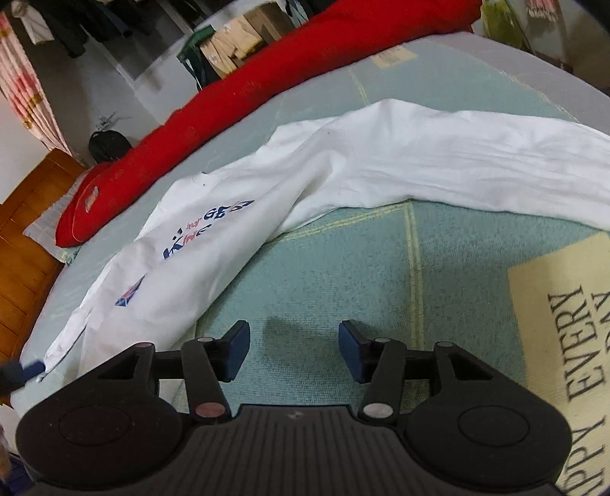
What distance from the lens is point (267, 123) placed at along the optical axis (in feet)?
1.512

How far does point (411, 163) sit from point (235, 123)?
53.6 cm

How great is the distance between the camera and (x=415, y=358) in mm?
88

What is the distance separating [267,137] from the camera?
40.7cm

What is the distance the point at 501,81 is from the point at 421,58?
7.61 inches

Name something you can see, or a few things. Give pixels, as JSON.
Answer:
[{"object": "wooden headboard", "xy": [23, 237]}]

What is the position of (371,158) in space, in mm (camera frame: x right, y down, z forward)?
(62, -86, 217)

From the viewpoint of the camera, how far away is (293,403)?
0.449 feet

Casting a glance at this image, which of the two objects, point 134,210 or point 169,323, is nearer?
point 169,323

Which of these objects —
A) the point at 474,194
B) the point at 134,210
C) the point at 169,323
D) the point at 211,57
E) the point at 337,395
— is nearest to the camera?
the point at 337,395

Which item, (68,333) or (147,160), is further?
(147,160)

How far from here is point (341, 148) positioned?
234 mm

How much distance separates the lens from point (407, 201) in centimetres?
18.1

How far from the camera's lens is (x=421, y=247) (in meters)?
0.154

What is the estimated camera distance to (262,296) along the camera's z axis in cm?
19.8

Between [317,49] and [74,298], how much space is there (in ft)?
2.709

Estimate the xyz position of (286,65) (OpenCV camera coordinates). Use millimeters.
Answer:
(-22, -430, 512)

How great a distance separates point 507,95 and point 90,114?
2552 millimetres
